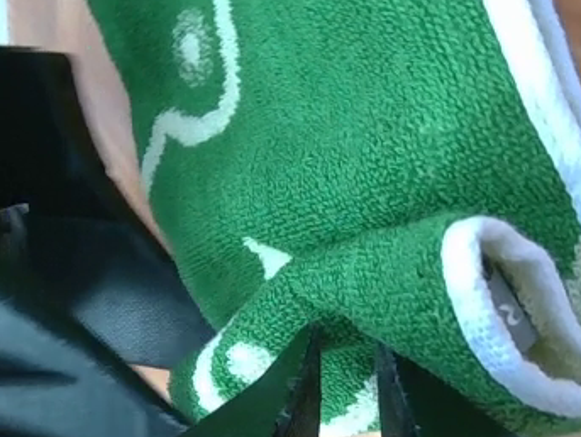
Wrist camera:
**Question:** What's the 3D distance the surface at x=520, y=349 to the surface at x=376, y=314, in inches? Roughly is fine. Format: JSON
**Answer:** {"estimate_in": 1}

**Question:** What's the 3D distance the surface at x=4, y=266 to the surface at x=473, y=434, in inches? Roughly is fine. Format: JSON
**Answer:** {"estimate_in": 5}

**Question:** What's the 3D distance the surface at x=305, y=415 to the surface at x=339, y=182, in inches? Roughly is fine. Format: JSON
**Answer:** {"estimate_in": 2}

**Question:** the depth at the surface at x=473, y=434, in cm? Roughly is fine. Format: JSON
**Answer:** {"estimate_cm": 8}

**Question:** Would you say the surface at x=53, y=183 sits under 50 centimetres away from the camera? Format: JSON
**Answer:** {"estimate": true}

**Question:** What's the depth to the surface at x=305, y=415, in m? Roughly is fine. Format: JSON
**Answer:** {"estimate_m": 0.11}

